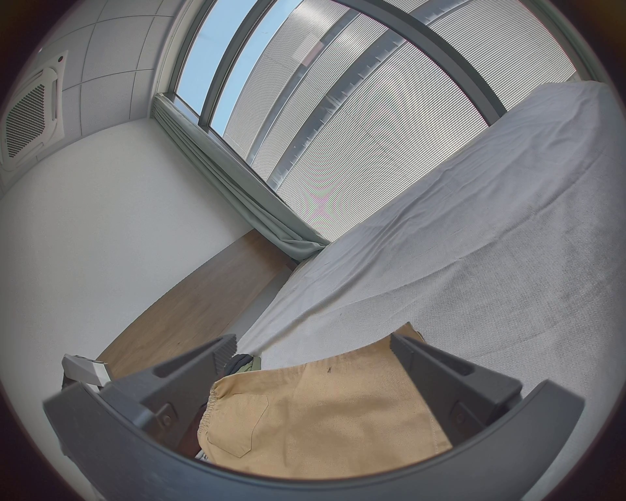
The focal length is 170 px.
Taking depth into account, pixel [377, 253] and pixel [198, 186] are 148.5 cm apart.
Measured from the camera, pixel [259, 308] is 103.8 cm away.
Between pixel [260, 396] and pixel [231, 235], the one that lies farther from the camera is pixel [231, 235].
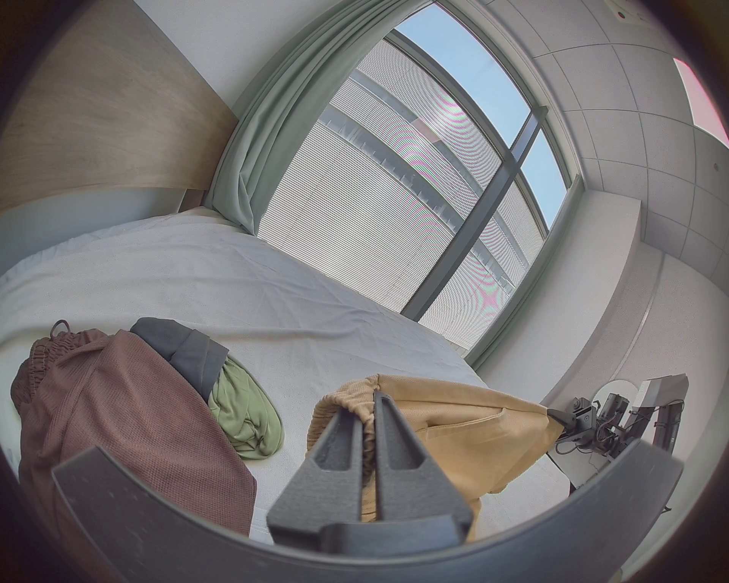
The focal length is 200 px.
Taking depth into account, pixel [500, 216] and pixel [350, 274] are 141.5 cm apart.
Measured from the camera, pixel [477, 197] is 141.8 cm away.
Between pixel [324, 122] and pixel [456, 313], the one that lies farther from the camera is pixel [456, 313].
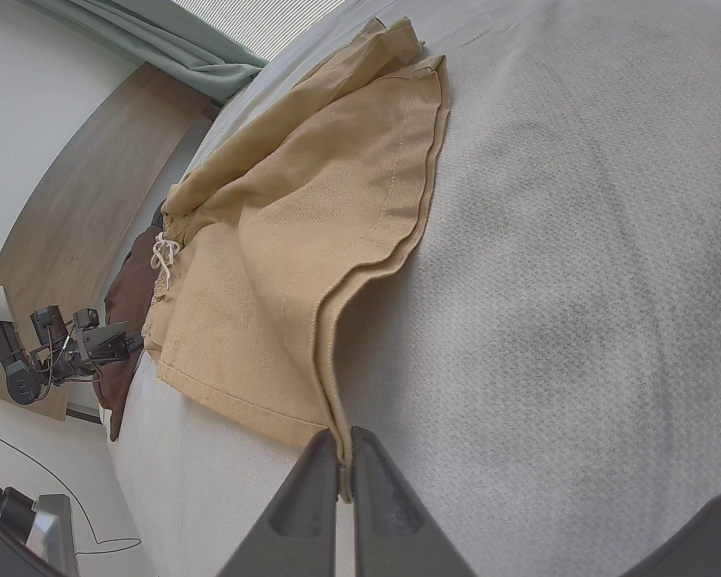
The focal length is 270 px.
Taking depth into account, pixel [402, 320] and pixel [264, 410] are 7.4 cm apart.
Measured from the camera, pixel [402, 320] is 10.0 cm away.
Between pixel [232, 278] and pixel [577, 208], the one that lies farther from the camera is pixel [232, 278].
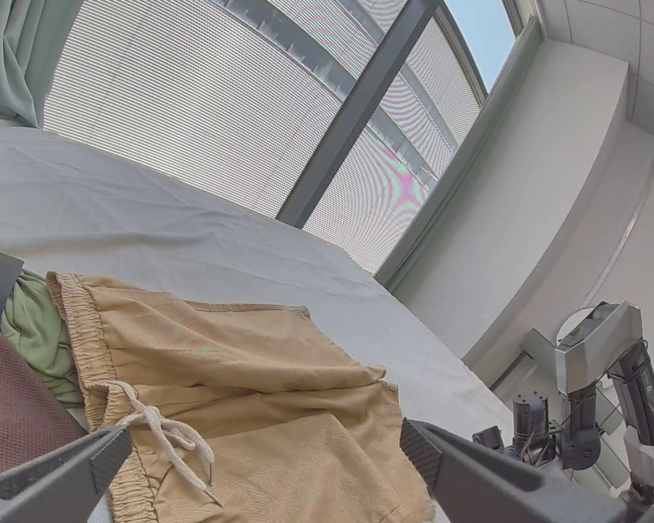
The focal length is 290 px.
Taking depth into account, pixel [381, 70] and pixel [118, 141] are 133.5 cm apart.
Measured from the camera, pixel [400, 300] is 227.7 cm away.
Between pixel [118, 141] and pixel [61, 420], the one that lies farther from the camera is pixel [118, 141].
